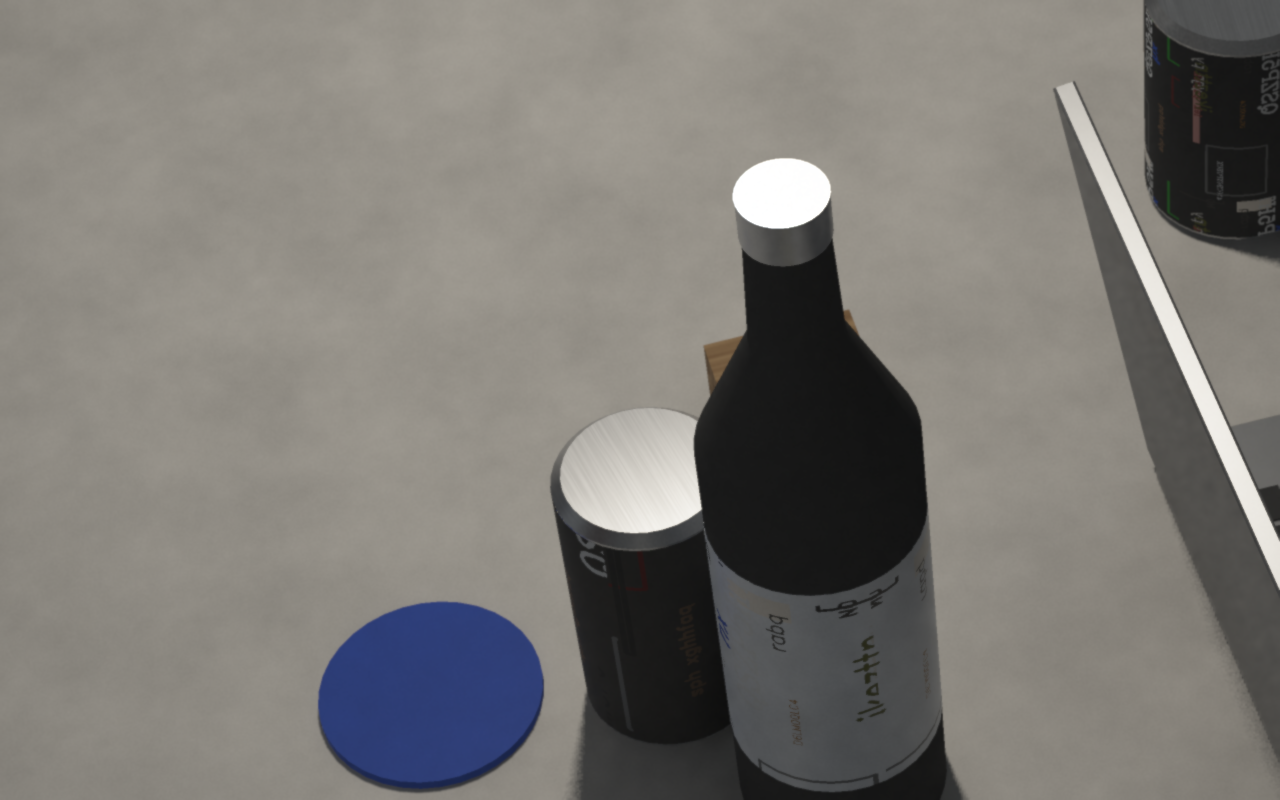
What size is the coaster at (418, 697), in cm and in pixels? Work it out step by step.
Physical size: about 8.5 cm
Edges: (321, 722), (540, 667)
Size in pixels = sqrt((540 - 321)^2 + (722 - 667)^2) = 226 px
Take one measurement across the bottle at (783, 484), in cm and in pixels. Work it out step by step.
Physical size: about 7.4 cm
Edges: (699, 491), (924, 474)
Size in pixels = sqrt((924 - 699)^2 + (491 - 474)^2) = 226 px
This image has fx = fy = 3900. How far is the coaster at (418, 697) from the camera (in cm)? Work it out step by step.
Depth = focal length * physical size / size in pixels = 3900 * 8.5 / 226 = 146.7 cm
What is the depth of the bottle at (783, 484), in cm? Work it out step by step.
Depth = focal length * physical size / size in pixels = 3900 * 7.4 / 226 = 127.7 cm
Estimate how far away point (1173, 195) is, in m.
1.578
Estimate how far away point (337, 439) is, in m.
1.562
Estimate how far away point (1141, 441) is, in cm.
151.9
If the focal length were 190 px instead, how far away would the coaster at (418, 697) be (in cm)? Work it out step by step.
Depth = focal length * physical size / size in pixels = 190 * 8.5 / 226 = 7.1 cm
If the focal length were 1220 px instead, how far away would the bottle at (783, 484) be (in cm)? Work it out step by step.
Depth = focal length * physical size / size in pixels = 1220 * 7.4 / 226 = 39.9 cm
